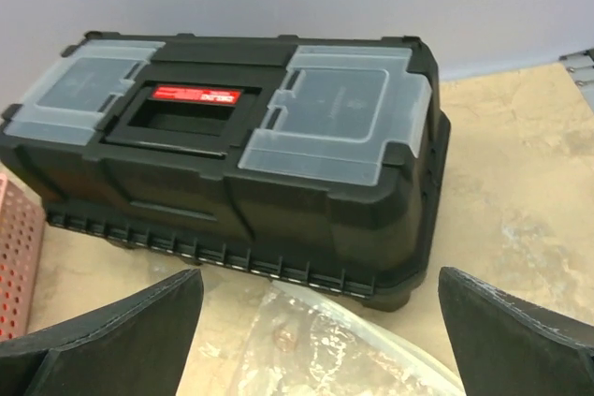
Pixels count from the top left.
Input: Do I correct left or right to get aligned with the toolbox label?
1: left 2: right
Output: 1: left
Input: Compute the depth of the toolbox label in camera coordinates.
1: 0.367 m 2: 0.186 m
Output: 1: 0.367 m
